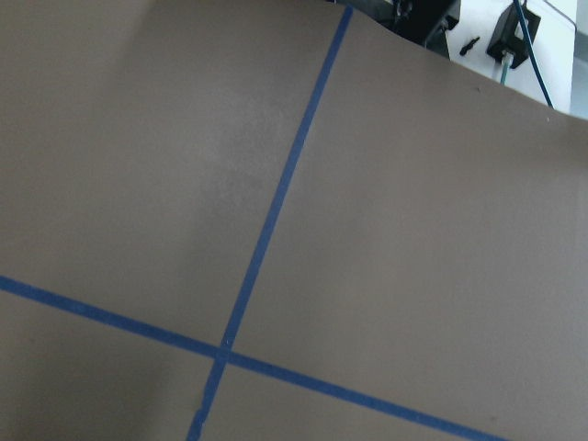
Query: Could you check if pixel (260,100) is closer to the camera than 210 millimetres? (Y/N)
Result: N
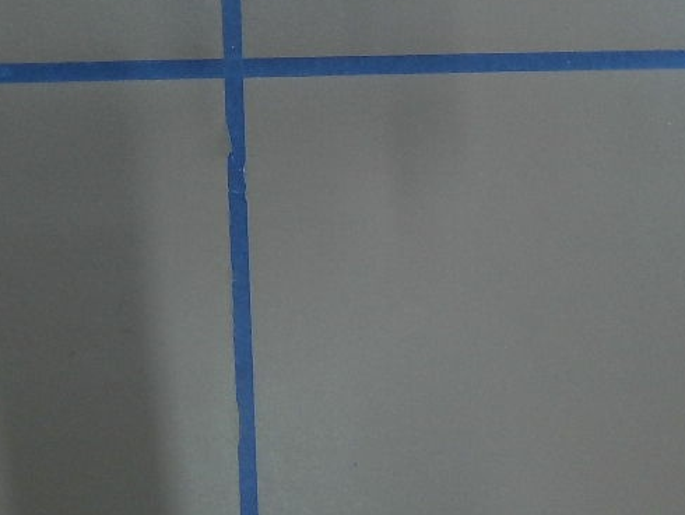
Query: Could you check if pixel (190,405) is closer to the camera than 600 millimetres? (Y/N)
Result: Y
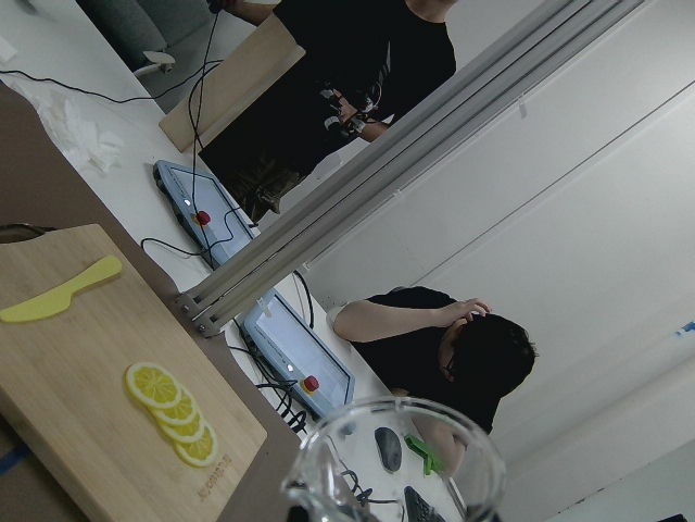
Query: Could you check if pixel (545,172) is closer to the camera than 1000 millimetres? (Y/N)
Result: N
